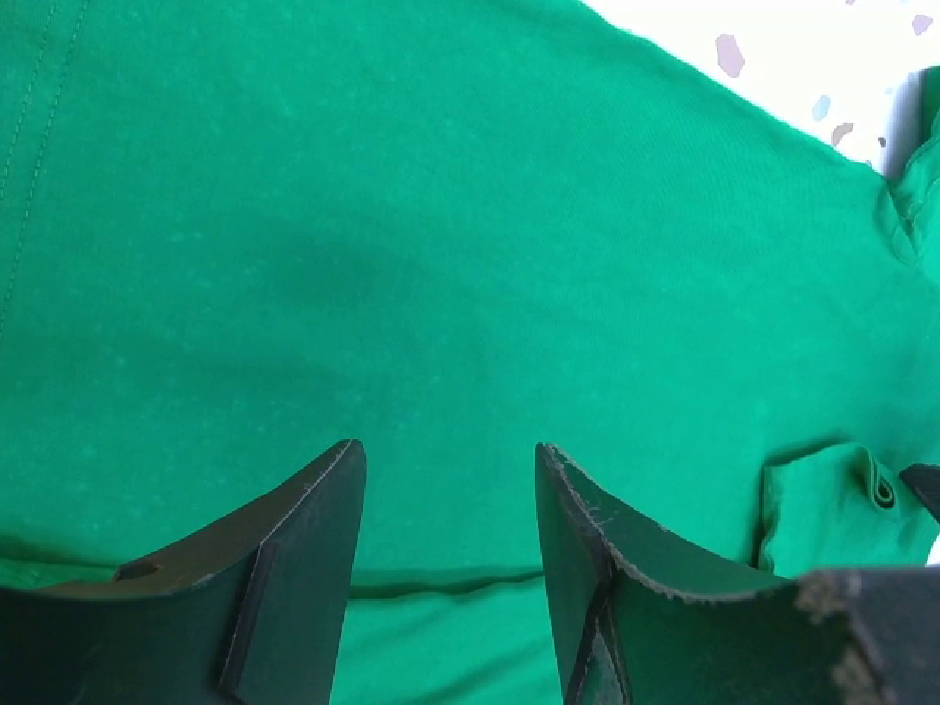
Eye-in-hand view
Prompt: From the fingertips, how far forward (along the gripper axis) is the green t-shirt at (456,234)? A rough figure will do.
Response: 10 centimeters ahead.

